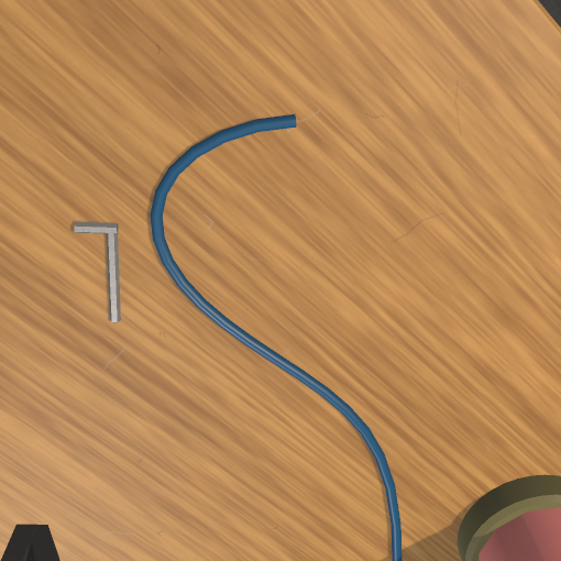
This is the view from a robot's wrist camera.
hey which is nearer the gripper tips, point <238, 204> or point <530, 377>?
Point <238, 204>.
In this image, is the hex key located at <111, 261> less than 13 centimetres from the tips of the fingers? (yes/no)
No.
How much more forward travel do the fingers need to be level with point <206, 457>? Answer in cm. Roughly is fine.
28 centimetres.
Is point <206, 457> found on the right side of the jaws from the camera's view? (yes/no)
Yes.
